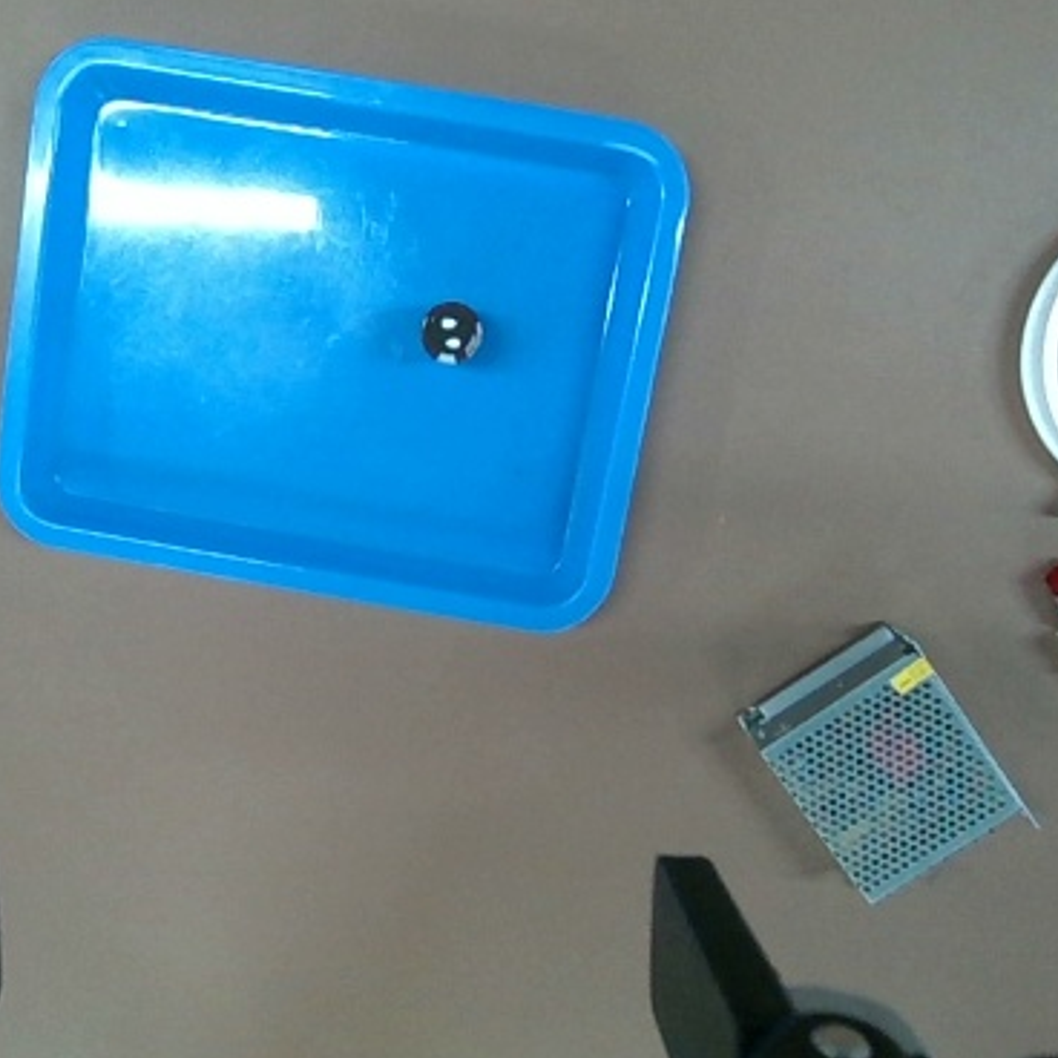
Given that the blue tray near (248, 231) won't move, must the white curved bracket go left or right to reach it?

left

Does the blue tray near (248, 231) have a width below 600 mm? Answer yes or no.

Yes.

